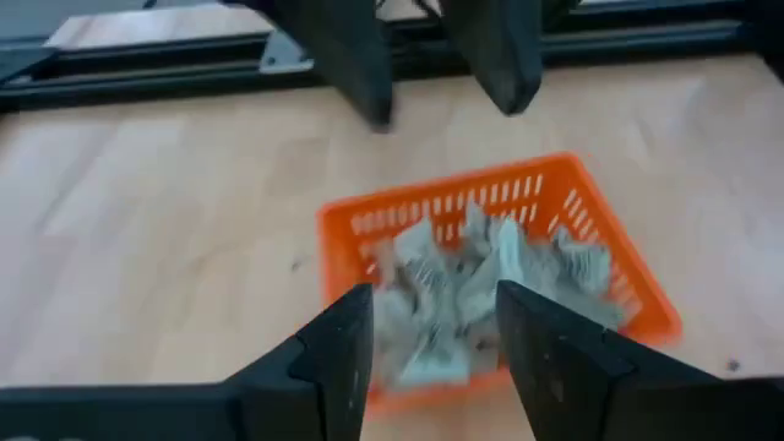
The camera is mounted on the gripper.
The orange tray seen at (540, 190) is positioned to the gripper's right.
Along the gripper's pointing direction, the orange tray lies ahead of the fingertips by 133 millimetres.
